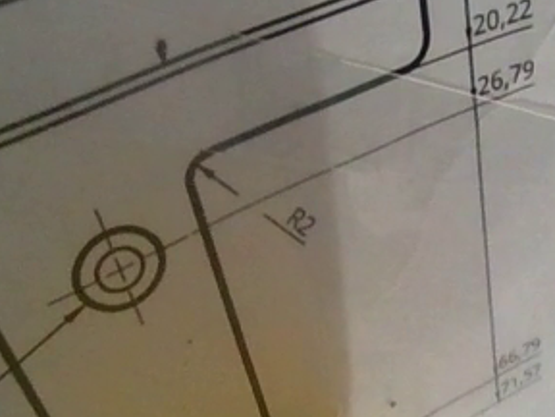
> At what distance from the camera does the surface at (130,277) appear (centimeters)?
7.2
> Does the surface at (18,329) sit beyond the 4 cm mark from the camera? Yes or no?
yes
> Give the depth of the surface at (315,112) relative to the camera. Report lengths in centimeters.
7.4
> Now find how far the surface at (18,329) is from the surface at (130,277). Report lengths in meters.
0.011
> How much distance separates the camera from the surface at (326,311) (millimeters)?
85
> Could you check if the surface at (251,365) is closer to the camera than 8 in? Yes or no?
yes
